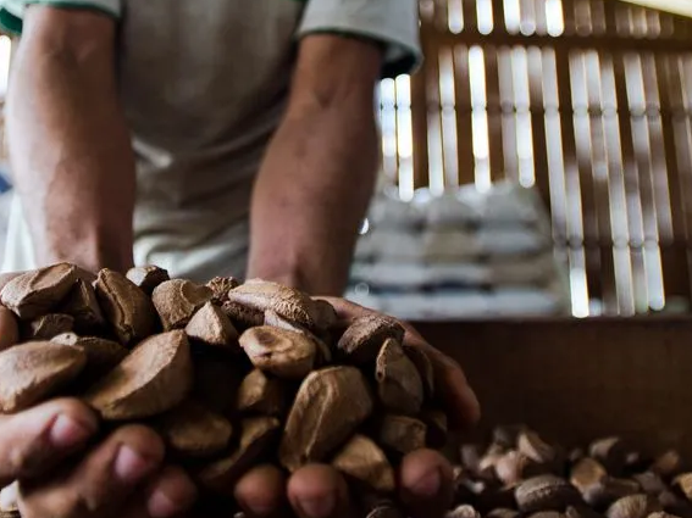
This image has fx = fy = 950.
Q1. Depth to the pile of nuts located at (225, 371), please. In meters, please. Tell me briefly.
A1. Estimated at 0.492 m.

Q2. Okay, and how long is the pile of nuts located at (225, 371) in meters? Tell me briefly.
A2. 0.220 m or so.

